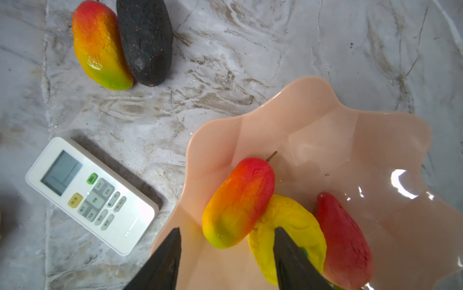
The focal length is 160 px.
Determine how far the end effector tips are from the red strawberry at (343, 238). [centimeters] About 11.4 cm.
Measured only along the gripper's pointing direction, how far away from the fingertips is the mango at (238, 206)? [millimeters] Roughly 32 mm ahead of the tips.
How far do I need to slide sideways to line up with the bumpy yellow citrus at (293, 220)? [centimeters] Roughly 5.7 cm right for the bumpy yellow citrus at (293, 220).
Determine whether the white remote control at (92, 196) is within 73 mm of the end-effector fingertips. No.
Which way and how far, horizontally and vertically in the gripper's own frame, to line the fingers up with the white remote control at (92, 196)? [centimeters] The alignment correction needed for the white remote control at (92, 196) in the end effector's frame is 13.6 cm left and 3.2 cm down.
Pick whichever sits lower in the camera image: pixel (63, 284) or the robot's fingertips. Pixel (63, 284) is lower in the camera image.
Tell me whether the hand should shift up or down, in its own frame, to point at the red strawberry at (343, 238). In the gripper frame, the vertical direction toward the red strawberry at (343, 238) is down.
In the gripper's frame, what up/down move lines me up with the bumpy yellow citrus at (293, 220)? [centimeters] The TCP, moving up or down in the gripper's own frame to center on the bumpy yellow citrus at (293, 220), needs to go 3.0 cm down.
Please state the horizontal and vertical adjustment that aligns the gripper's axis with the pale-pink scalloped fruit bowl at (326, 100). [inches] To line the gripper up with the pale-pink scalloped fruit bowl at (326, 100) in its own frame, it should move 3.4 in right and 2.2 in up.
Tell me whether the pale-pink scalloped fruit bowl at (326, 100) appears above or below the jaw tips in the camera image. In the camera image, the pale-pink scalloped fruit bowl at (326, 100) is above the jaw tips.
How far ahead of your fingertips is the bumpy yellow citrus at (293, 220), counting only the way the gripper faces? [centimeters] The bumpy yellow citrus at (293, 220) is 3.4 cm ahead.
